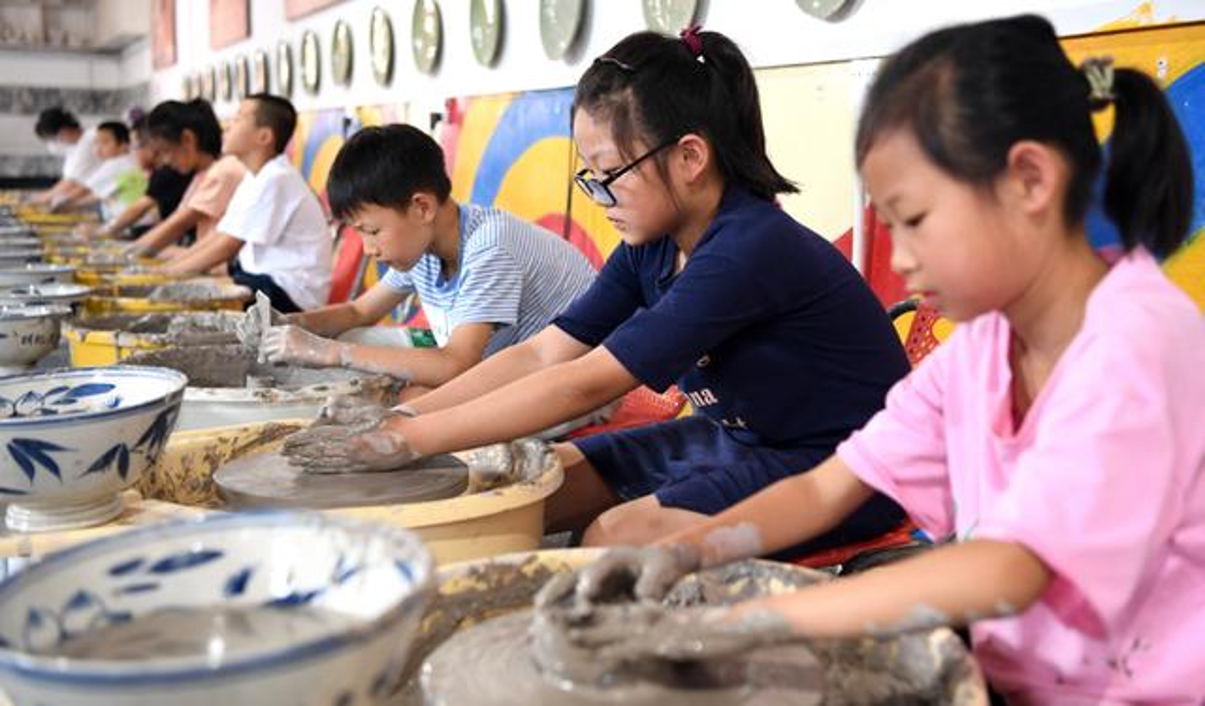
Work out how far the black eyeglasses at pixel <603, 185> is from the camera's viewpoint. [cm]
192
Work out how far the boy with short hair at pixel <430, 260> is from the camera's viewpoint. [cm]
255
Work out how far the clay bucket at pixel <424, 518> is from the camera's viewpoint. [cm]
163
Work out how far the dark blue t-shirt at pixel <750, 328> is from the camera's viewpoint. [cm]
187
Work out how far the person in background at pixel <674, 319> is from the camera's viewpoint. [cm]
178
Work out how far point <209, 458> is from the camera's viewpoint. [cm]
190
